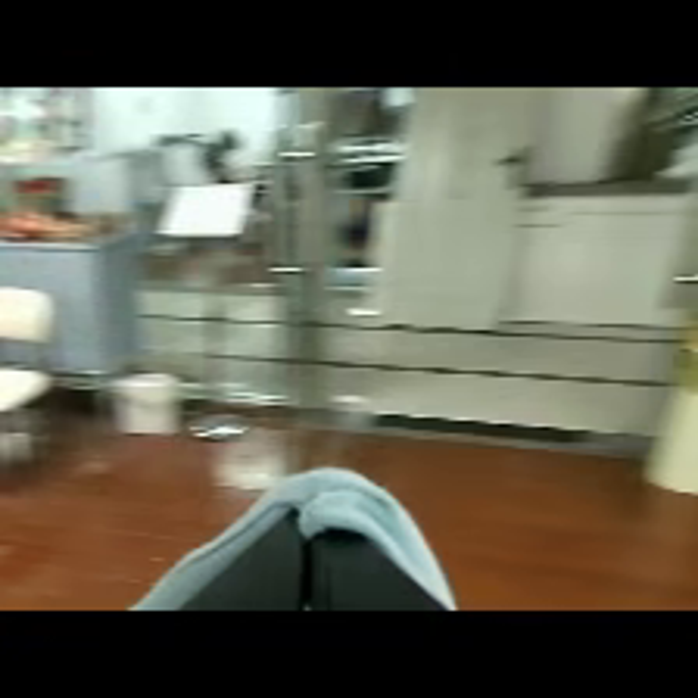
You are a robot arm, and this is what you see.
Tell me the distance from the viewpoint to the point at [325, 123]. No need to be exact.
5 ft
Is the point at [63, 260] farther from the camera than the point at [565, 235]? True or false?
true
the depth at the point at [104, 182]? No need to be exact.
5 ft
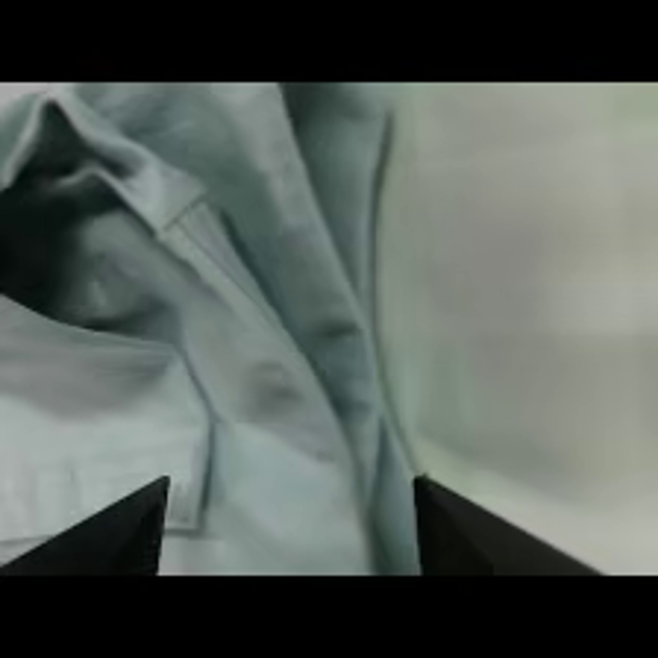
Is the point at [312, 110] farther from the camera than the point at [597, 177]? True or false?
true
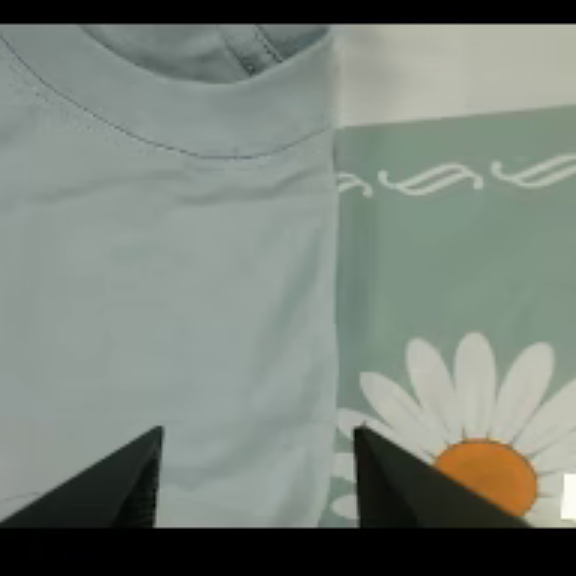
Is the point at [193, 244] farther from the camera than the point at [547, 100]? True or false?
true
